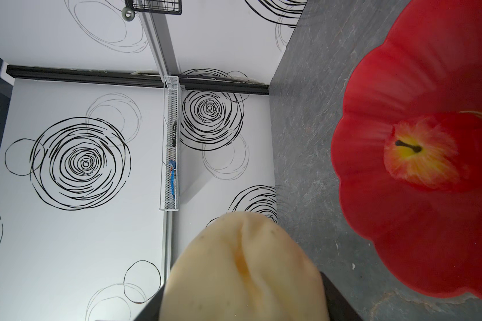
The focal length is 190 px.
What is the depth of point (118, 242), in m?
0.660
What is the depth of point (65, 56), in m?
0.671
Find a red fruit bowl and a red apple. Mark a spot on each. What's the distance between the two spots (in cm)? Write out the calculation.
Red fruit bowl: pixel (449, 62), depth ≈ 18.9 cm
Red apple: pixel (443, 149), depth ≈ 14.8 cm
Offset in the image plane ≈ 9.6 cm
Depth offset = 18.9 - 14.8 = 4.1 cm
Straight-line distance = √(offset in the image plane² + depth offset²) = √(9.6² + 4.1²) = 10.4 cm
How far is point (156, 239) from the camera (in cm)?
68.1
